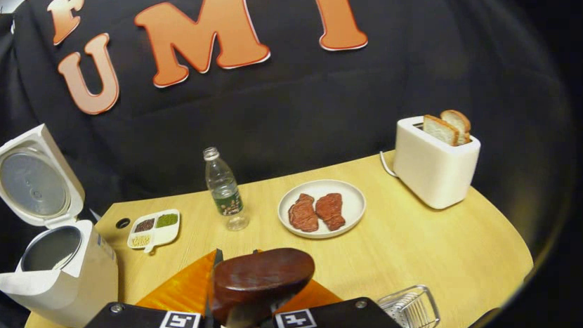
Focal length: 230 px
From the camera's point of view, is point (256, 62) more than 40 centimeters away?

yes

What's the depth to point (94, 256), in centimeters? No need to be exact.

About 27 centimeters.

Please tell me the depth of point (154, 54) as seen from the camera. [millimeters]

499 millimeters or so.

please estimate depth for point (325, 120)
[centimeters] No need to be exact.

68 centimeters, roughly.

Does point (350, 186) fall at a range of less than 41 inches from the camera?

yes

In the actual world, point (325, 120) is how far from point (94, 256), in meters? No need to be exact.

It's about 0.72 meters.

